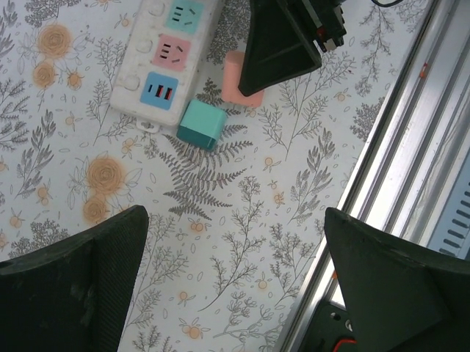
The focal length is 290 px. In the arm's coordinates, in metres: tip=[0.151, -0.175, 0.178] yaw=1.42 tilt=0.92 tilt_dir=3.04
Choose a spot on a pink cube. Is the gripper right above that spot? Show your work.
Pink cube: at (233, 58)
Going straight down, the gripper lands at: (246, 200)
Error right in the picture ≈ -0.010 m
Error up in the picture ≈ 0.140 m
Picture right, in the arm's axes = (cos(yaw), sin(yaw)) = (cos(1.42), sin(1.42)) = (0.150, 0.989)
Picture up, in the arm's axes = (-sin(yaw), cos(yaw)) = (-0.989, 0.150)
Move = error right * picture right + error up * picture up = -0.010 * (0.150, 0.989) + 0.140 * (-0.989, 0.150) = (-0.140, 0.011) m
Goal = tip + move = (0.151, -0.175) + (-0.140, 0.011) = (0.011, -0.164) m
Length of the move = sqrt((-0.140)^2 + 0.011^2) = 0.140 m
Lined up (within 0.02 m)? 0.140 >= 0.02, so no
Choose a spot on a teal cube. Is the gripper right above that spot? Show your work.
Teal cube: at (201, 126)
Going straight down, the gripper lands at: (246, 200)
Error right in the picture ≈ -0.046 m
Error up in the picture ≈ 0.078 m
Picture right, in the arm's axes = (cos(yaw), sin(yaw)) = (cos(1.42), sin(1.42)) = (0.150, 0.989)
Picture up, in the arm's axes = (-sin(yaw), cos(yaw)) = (-0.989, 0.150)
Move = error right * picture right + error up * picture up = -0.046 * (0.150, 0.989) + 0.078 * (-0.989, 0.150) = (-0.084, -0.034) m
Goal = tip + move = (0.151, -0.175) + (-0.084, -0.034) = (0.067, -0.209) m
Length of the move = sqrt((-0.084)^2 + (-0.034)^2) = 0.091 m
Lined up (within 0.02 m)? 0.091 >= 0.02, so no
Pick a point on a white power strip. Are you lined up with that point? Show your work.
White power strip: at (173, 31)
Going straight down, the gripper lands at: (246, 200)
Error right in the picture ≈ -0.075 m
Error up in the picture ≈ 0.179 m
Picture right, in the arm's axes = (cos(yaw), sin(yaw)) = (cos(1.42), sin(1.42)) = (0.150, 0.989)
Picture up, in the arm's axes = (-sin(yaw), cos(yaw)) = (-0.989, 0.150)
Move = error right * picture right + error up * picture up = -0.075 * (0.150, 0.989) + 0.179 * (-0.989, 0.150) = (-0.188, -0.047) m
Goal = tip + move = (0.151, -0.175) + (-0.188, -0.047) = (-0.037, -0.222) m
Length of the move = sqrt((-0.188)^2 + (-0.047)^2) = 0.194 m
Lined up (within 0.02 m)? 0.194 >= 0.02, so no
